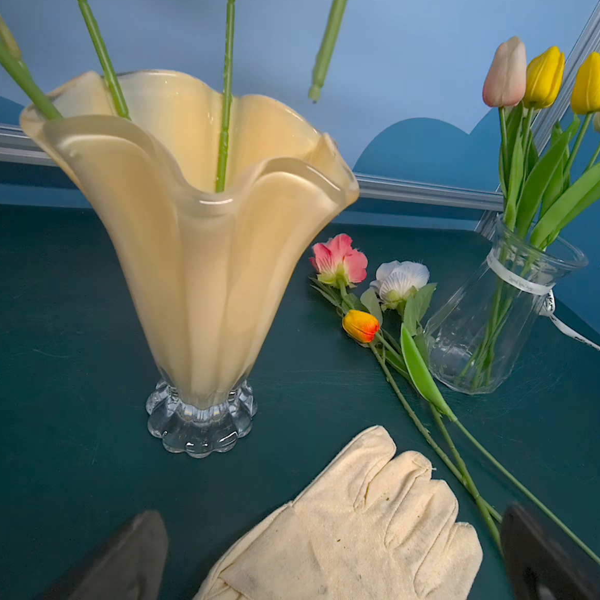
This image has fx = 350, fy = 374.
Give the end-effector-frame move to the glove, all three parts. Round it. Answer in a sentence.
Expressed in the hand's own frame, the displacement to the glove is 1 inch to the right, 7 inches down and 4 inches forward.

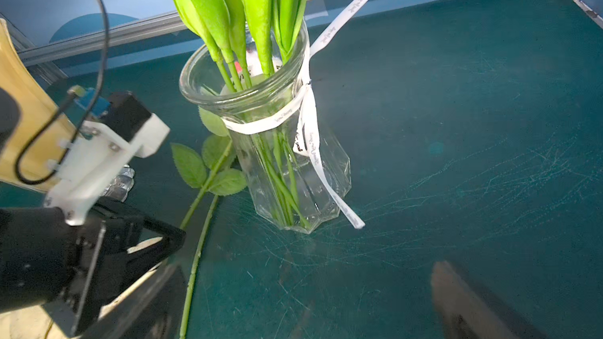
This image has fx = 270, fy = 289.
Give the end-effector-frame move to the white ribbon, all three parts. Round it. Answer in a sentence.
Expressed in the hand's own frame, the displacement to the white ribbon is 0 inches to the left, 1 inch up and 5 inches forward.

